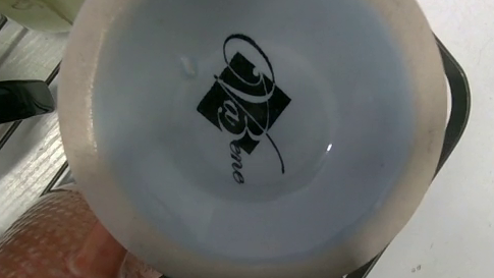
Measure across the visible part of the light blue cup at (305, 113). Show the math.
Physical size ≈ 6.5 cm
Edge pixels: (60, 113), (445, 113)
Size in the image = 445 − 60 = 385 px
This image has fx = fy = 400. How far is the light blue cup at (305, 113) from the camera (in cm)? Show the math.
Depth = focal length × physical size ÷ size in the image = 400 × 6.5 ÷ 385 = 6.8 cm
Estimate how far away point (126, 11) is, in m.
0.063
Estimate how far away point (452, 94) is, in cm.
16.7
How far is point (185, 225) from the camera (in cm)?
7.3
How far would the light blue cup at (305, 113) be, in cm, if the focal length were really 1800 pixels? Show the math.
Depth = focal length × physical size ÷ size in the image = 1800 × 6.5 ÷ 385 = 30.4 cm
